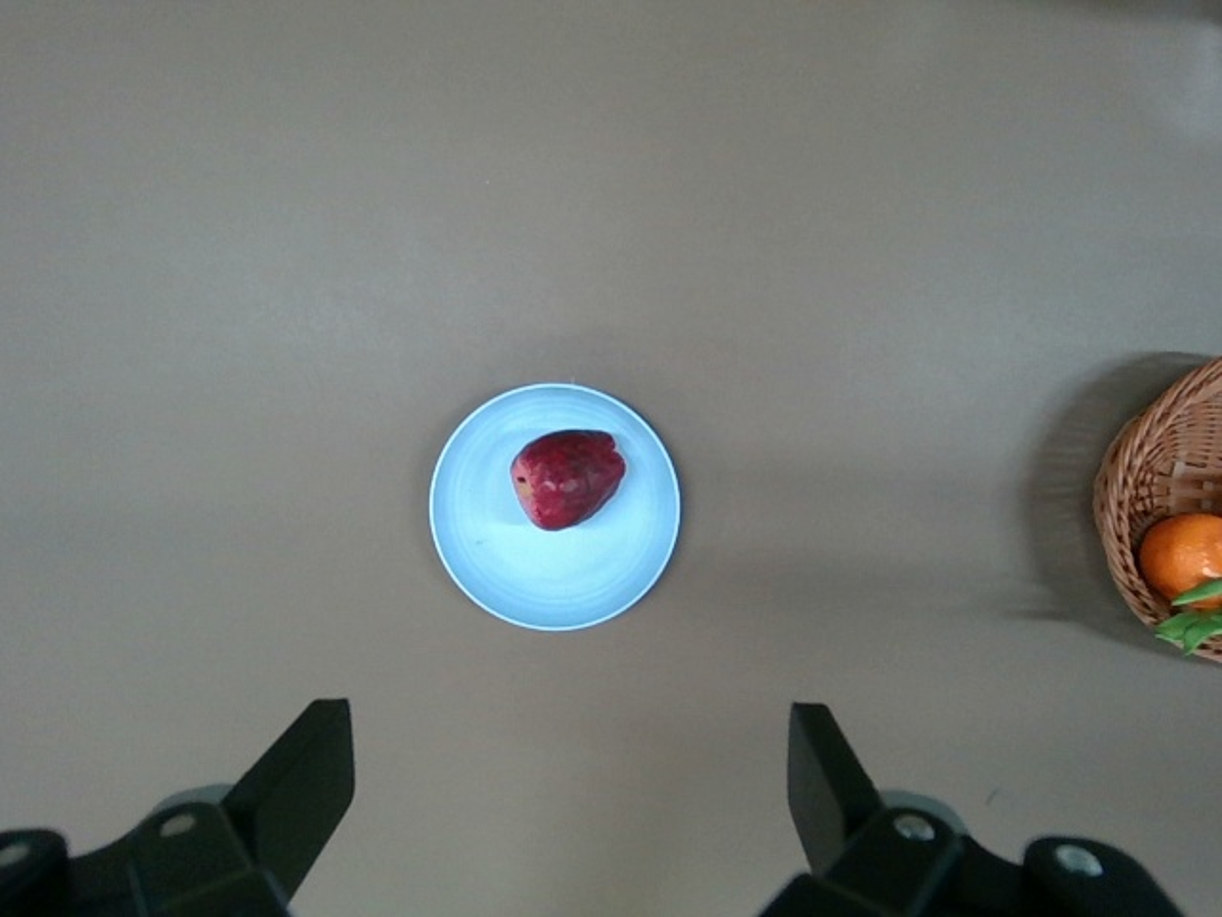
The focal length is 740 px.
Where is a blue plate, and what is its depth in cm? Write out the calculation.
Location: (545, 581)
Opposite edges: (430, 507), (678, 507)
Size in pixels = 678 - 430 = 248 px
Physical size ~ 19.8 cm
Depth = focal length * physical size / size in pixels = 740 * 19.8 / 248 = 59.1 cm
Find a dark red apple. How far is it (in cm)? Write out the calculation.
Location: (566, 472)
Opposite edges: (519, 499), (616, 451)
Size in pixels = sqrt((616 - 519)**2 + (499 - 451)**2) = 108 px
Physical size ~ 8.2 cm
Depth = focal length * physical size / size in pixels = 740 * 8.2 / 108 = 56.2 cm
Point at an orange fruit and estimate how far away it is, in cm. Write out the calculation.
Location: (1180, 545)
Opposite edges: (1179, 516), (1179, 593)
Size in pixels = 593 - 516 = 77 px
Physical size ~ 5.9 cm
Depth = focal length * physical size / size in pixels = 740 * 5.9 / 77 = 56.7 cm
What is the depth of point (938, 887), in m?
0.094
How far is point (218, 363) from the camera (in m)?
0.593
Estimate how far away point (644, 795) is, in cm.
64.3
